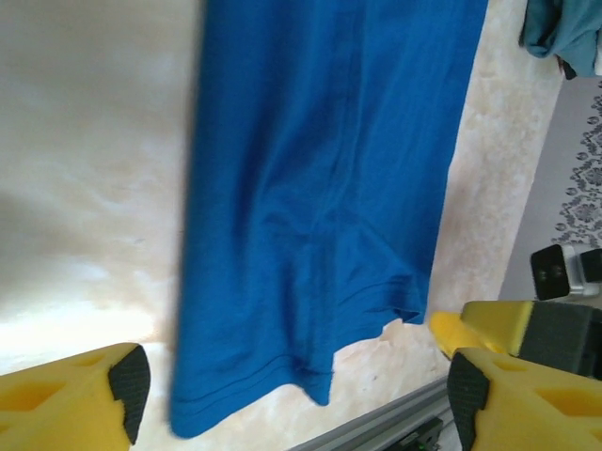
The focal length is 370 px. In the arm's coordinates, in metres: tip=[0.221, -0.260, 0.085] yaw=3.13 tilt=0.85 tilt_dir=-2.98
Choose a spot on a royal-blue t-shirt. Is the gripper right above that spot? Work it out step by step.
Royal-blue t-shirt: at (320, 188)
Going straight down, the gripper lands at: (156, 278)
Offset right in the picture ≈ 0.089 m
Offset up in the picture ≈ 0.021 m
Picture right, in the arm's axes = (cos(yaw), sin(yaw)) = (cos(3.13), sin(3.13)) = (-1.000, 0.012)
Picture up, in the arm's axes = (-sin(yaw), cos(yaw)) = (-0.012, -1.000)
Move = offset right × picture right + offset up × picture up = 0.089 × (-1.000, 0.012) + 0.021 × (-0.012, -1.000) = (-0.089, -0.020) m
Target = tip + move = (0.221, -0.260) + (-0.089, -0.020) = (0.132, -0.280) m
Distance to move = √((-0.089)² + (-0.020)²) = 0.091 m
Lined up (within 0.02 m)? 0.091 ≥ 0.02, so no
